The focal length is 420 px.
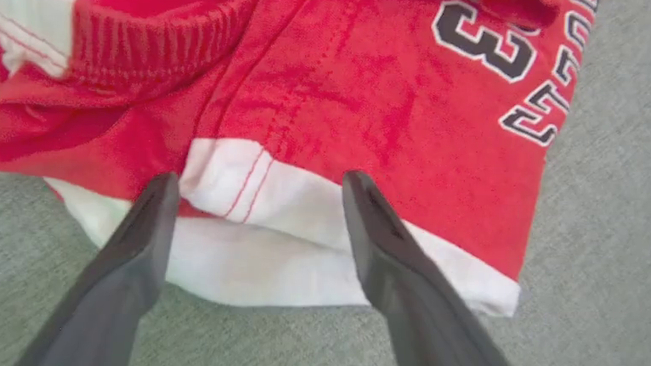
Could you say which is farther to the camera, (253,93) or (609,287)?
(609,287)

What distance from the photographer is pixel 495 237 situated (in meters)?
0.139

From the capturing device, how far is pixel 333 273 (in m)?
0.122

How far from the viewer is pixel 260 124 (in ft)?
0.376

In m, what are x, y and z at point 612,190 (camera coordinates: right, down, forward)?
(0.100, 0.002, 0.166)

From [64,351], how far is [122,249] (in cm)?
2.2

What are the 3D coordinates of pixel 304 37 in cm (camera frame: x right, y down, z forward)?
(-0.6, -4.3, 11.9)

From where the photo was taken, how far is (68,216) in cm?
9.8

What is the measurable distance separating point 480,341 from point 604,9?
14.7 centimetres

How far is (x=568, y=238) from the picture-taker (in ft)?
0.522

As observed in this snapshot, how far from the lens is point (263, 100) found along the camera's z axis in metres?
0.115

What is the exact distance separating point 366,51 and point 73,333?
0.106m

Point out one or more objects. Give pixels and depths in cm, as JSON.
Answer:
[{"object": "red basketball shorts", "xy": [349, 86], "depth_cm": 12.4}]

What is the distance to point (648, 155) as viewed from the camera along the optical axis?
0.568 ft

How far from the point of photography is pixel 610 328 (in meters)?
0.172

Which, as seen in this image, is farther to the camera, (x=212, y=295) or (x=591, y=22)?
(x=591, y=22)

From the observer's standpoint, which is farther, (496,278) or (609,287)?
(609,287)

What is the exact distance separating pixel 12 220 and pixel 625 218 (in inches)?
7.94
